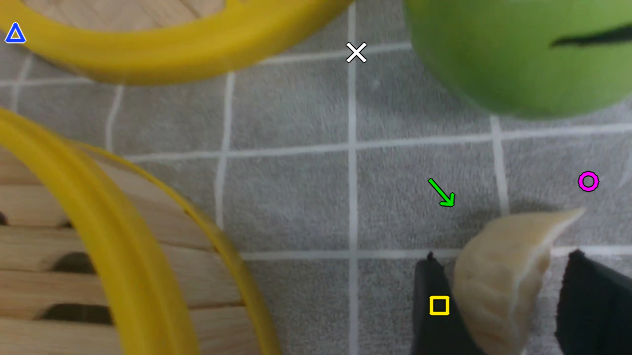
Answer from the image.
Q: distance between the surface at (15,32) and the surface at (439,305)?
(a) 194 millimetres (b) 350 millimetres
(a) 194 millimetres
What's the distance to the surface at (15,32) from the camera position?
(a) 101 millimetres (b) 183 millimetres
(b) 183 millimetres
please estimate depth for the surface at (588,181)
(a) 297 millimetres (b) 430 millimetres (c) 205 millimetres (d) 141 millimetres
(d) 141 millimetres
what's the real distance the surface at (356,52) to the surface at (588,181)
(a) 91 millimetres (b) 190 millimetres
(a) 91 millimetres
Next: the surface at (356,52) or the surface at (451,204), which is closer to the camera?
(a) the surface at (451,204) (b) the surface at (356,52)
(a) the surface at (451,204)
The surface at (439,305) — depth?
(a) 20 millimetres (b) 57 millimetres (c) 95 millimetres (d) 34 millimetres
(c) 95 millimetres
